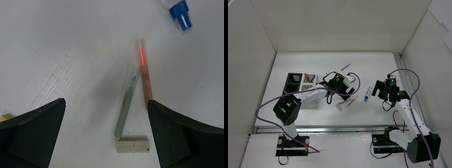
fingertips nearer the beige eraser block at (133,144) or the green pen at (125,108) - The green pen
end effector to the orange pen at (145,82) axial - 6 cm
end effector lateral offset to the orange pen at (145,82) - Right 6 cm
